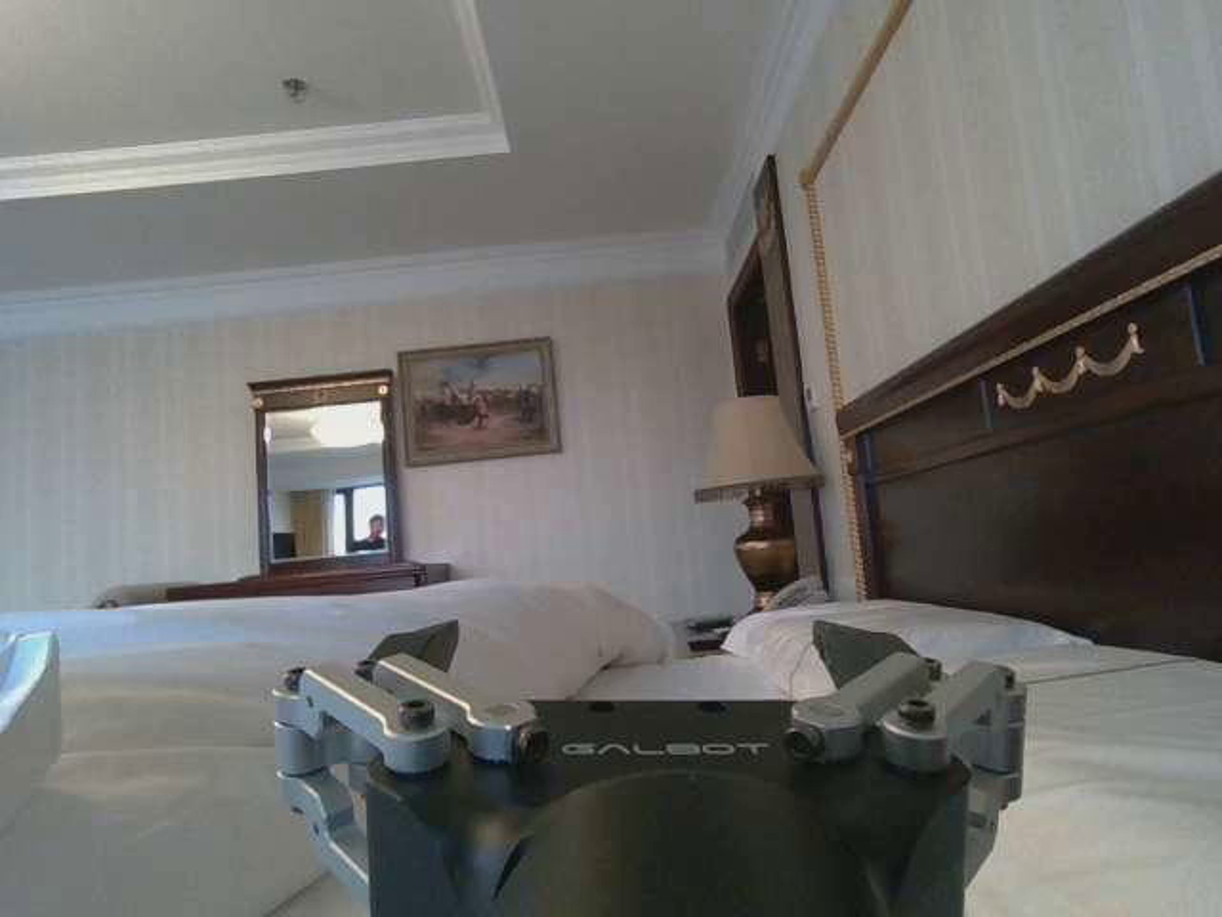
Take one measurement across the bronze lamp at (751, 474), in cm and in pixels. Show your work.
Actual size ≈ 60.0 cm
Edges: (716, 405), (798, 567)
Apparent size = √((798 − 716)² + (567 − 405)²) = 182 px
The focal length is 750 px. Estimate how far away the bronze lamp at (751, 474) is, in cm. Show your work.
Distance = focal length × actual size / apparent size = 750 × 60.0 / 182 = 247.3 cm
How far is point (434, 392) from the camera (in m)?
3.821
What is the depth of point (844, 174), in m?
2.020
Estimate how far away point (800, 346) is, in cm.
262.4
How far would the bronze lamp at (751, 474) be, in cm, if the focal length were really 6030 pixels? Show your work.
Distance = focal length × actual size / apparent size = 6030 × 60.0 / 182 = 1987.9 cm
